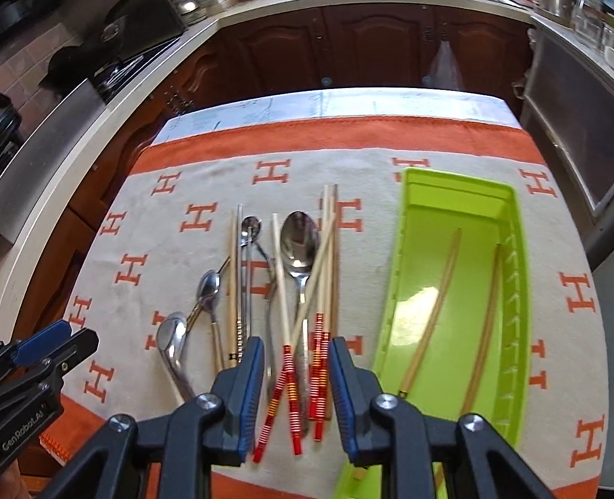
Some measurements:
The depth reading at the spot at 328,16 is twenty-nine inches.
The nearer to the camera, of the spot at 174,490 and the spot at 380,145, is the spot at 174,490.
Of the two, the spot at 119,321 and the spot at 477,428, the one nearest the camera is the spot at 477,428.
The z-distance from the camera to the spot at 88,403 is nine inches.
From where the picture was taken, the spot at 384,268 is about eleven inches away.
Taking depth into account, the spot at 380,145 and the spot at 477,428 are fourteen inches apart.
